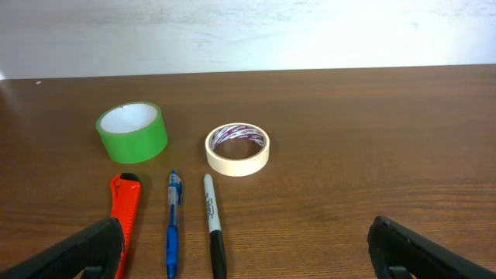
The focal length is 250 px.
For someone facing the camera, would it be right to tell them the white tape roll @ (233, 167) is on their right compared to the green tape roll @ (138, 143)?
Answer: No
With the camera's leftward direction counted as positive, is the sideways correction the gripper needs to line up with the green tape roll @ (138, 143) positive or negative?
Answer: Positive
